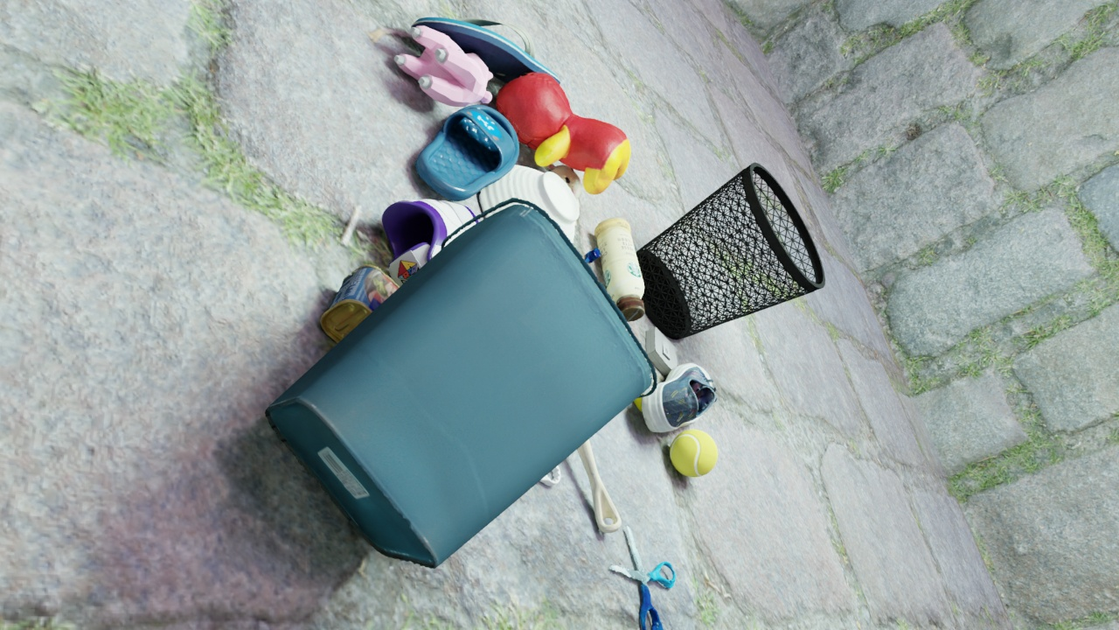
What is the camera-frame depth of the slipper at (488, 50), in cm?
114.4
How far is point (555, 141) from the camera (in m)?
1.111
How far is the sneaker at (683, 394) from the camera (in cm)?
114.4
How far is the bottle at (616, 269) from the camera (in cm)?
120.1
